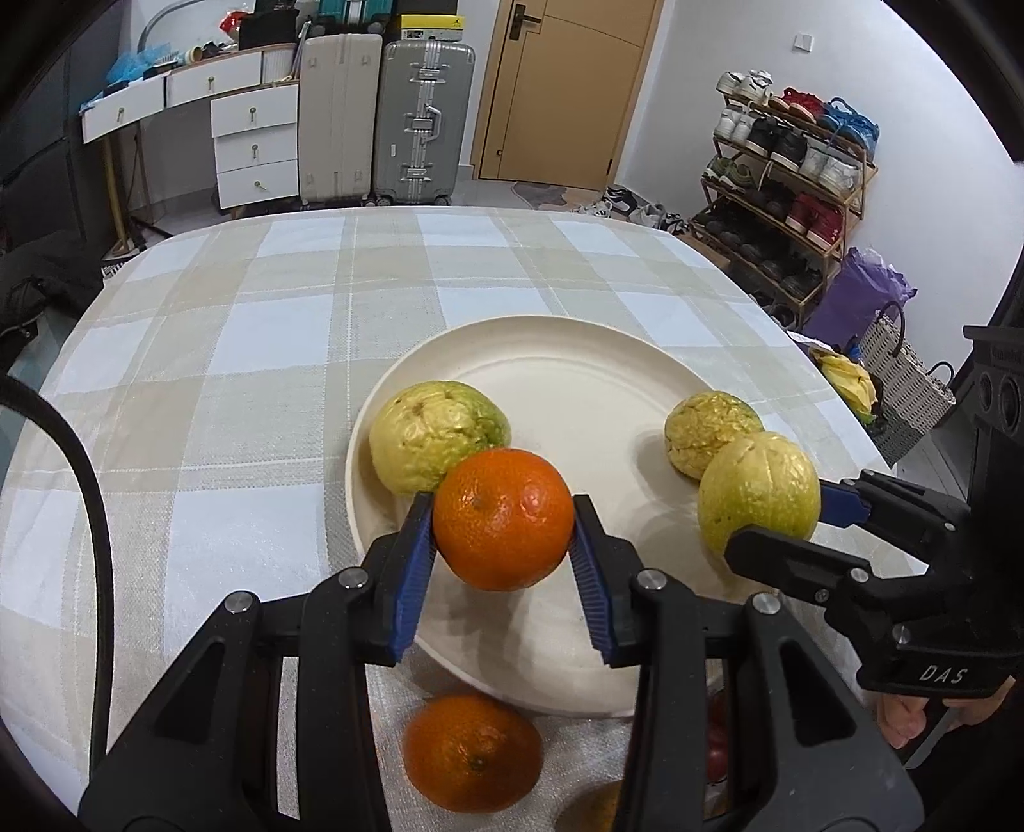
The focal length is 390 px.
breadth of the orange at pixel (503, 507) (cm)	4
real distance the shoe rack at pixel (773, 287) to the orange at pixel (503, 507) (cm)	154
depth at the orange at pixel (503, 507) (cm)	10
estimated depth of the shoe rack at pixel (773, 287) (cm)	116
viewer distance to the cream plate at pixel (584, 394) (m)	0.21
